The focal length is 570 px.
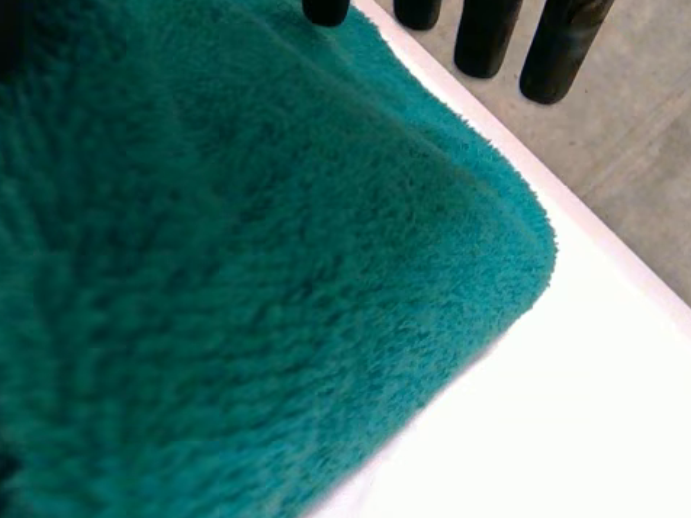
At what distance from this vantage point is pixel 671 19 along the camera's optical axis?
59.6 centimetres

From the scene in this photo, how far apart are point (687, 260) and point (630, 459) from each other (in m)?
0.445

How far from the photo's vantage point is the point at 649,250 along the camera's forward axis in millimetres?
613

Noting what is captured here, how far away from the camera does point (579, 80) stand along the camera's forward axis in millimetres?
650

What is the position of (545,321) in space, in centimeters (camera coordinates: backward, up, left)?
(-27.3, -2.9, -9.2)

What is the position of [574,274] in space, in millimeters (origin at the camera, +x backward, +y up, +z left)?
(-364, -10, -141)

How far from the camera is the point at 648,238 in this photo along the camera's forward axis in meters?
0.613

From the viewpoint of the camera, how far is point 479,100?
71.9 centimetres

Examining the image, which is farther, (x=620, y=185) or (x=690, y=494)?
(x=620, y=185)

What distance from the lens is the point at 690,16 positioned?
1.924 feet

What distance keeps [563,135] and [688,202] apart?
145mm

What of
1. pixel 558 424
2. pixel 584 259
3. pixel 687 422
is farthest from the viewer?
pixel 584 259

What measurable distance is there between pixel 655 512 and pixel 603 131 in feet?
1.701

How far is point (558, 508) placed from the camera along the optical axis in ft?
0.559

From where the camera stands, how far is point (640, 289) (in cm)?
48.1

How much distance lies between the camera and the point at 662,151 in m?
0.604

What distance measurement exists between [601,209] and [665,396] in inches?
14.85

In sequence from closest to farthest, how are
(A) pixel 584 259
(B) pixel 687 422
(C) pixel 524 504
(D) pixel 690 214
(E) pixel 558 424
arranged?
(C) pixel 524 504, (E) pixel 558 424, (B) pixel 687 422, (A) pixel 584 259, (D) pixel 690 214

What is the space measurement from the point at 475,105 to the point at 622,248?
232mm

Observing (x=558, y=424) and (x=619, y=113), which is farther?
(x=619, y=113)

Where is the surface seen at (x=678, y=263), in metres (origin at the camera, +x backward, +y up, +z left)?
(-0.597, -0.004, -0.335)

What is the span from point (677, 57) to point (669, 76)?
20 millimetres
